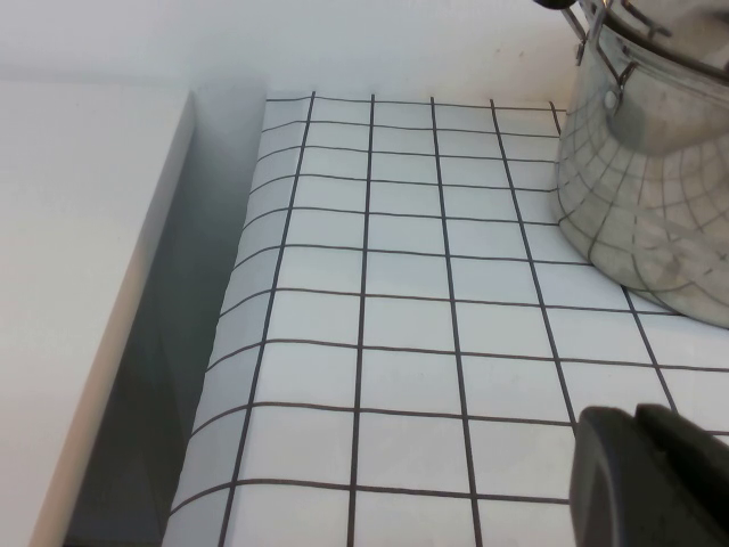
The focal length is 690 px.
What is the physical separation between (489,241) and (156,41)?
32.8 centimetres

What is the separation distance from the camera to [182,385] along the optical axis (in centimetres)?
76.3

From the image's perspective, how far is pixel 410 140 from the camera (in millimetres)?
526

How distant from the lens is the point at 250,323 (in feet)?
1.21

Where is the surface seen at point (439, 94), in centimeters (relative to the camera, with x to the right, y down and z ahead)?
(6.7, -16.0, 58.6)

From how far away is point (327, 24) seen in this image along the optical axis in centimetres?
55.2

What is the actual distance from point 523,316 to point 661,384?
7.5 cm

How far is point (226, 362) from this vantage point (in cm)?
35.3

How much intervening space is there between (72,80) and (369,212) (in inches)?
12.19

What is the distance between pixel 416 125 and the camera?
1.788ft

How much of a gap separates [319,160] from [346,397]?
227mm

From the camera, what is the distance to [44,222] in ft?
1.42

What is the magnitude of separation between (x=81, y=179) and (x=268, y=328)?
8.03 inches

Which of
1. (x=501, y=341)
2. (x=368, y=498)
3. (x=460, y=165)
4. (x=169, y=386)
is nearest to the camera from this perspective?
(x=368, y=498)

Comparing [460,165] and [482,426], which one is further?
[460,165]

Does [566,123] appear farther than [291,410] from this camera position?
Yes

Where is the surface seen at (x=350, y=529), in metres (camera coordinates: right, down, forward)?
(-0.004, 0.097, 0.272)

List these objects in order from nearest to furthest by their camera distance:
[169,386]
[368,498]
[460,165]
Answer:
[368,498] < [460,165] < [169,386]

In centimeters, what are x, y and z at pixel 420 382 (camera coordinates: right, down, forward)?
(2.9, 4.8, 33.3)

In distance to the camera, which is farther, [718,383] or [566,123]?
[566,123]

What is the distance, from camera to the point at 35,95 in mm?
563

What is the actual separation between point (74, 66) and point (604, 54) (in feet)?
1.40

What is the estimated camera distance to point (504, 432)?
1.022 feet
